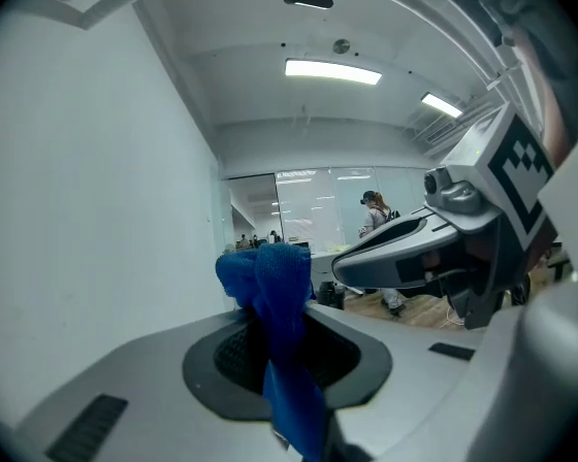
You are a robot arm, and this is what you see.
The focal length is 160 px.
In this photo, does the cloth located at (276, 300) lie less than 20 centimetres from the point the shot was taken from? Yes.
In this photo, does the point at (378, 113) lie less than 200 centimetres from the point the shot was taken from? No.
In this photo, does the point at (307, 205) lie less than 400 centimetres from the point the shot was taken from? Yes.
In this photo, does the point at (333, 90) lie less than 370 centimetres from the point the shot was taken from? Yes.
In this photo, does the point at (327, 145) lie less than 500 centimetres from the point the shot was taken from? Yes.
